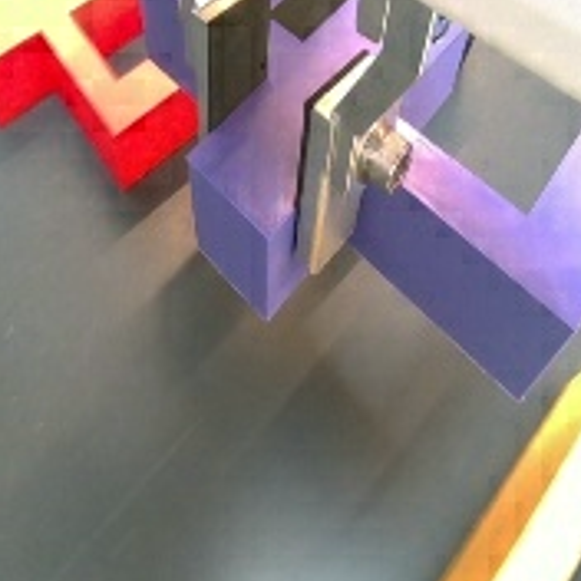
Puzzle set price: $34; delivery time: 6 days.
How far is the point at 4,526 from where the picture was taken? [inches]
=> The estimated depth of the point at 4,526 from the camera is 7.2 inches.
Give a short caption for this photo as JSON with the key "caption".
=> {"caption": "A gripper holding a block above a dark surface"}
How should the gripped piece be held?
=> Firmly, by its flat sides.
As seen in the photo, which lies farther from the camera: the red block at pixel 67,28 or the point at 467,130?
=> Ranking the red block at pixel 67,28 and the point at 467,130 by depth, the farther comes out as the point at 467,130.
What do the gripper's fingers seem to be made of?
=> They seem to be made mostly of metal.
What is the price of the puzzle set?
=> The puzzle set costs $34.
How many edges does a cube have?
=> A cube has 12 edges.
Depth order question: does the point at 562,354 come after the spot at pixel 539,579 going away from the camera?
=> Yep.
